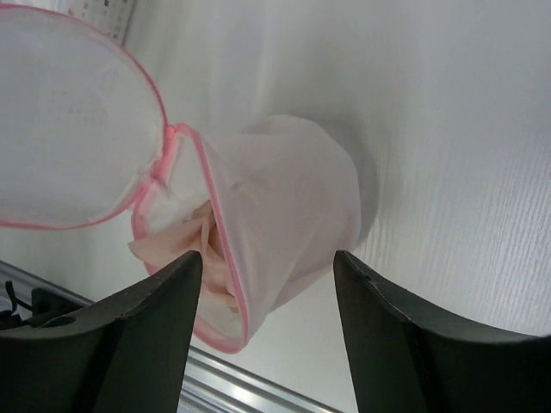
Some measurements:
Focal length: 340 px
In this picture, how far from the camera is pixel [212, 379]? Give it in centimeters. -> 42.9 cm
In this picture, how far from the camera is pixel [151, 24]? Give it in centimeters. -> 39.9 cm
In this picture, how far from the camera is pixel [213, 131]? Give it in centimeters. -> 37.8 cm
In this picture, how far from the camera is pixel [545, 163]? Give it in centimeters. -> 24.9 cm
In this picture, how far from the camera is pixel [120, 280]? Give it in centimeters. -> 48.4 cm
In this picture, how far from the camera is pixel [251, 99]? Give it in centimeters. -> 35.2 cm
